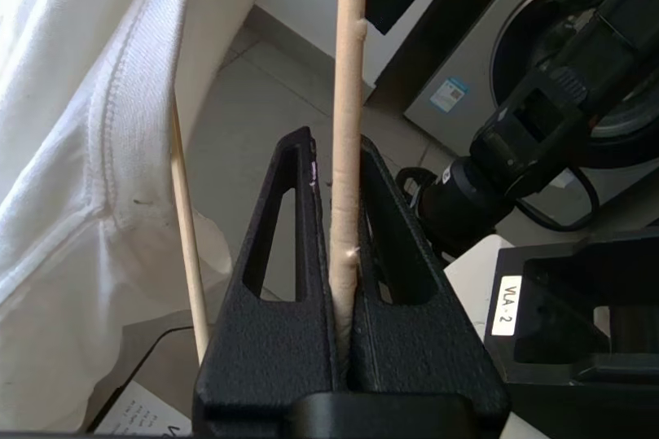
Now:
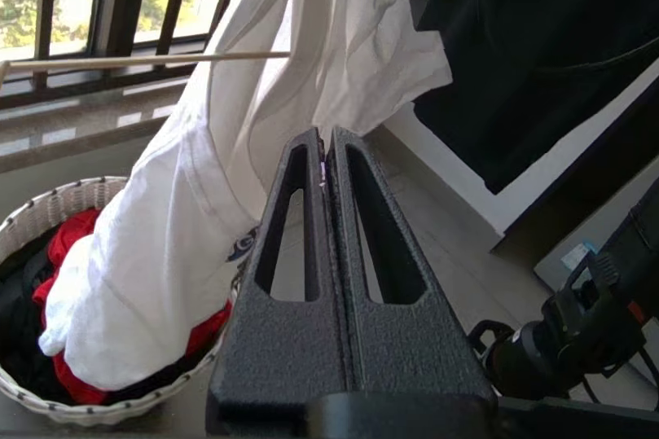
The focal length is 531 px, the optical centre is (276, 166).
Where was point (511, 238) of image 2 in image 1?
[381, 87]
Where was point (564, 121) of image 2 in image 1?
out of view
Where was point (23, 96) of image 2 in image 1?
out of view
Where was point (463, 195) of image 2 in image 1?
[328, 53]
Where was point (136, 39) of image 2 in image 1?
out of view
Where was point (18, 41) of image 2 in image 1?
out of view
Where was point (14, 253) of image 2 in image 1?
out of view
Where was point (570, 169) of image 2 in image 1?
[431, 6]
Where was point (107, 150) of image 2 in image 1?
out of view
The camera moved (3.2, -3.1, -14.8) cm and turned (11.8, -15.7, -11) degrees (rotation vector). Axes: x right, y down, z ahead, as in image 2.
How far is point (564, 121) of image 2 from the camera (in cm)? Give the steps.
Same point in image 1: out of view, so can't triangulate
Estimated depth ≈ 82.7 cm
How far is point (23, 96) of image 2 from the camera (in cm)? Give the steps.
Same point in image 1: out of view, so can't triangulate
Estimated depth ≈ 98.8 cm
